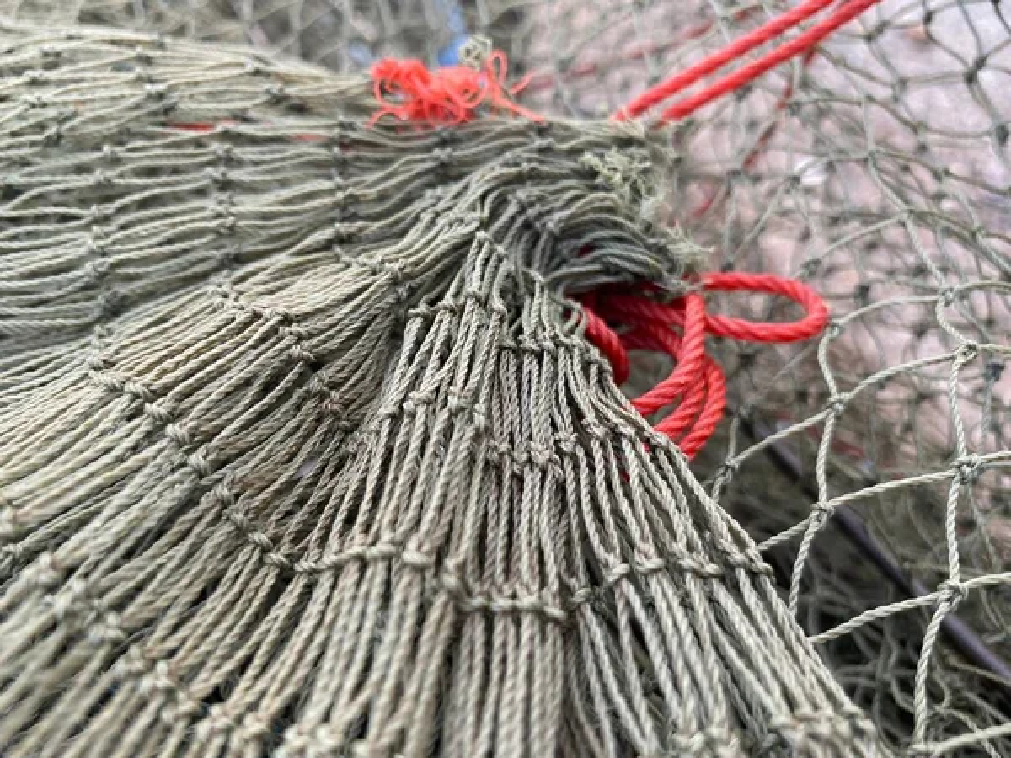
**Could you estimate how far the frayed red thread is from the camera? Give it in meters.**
0.421 m

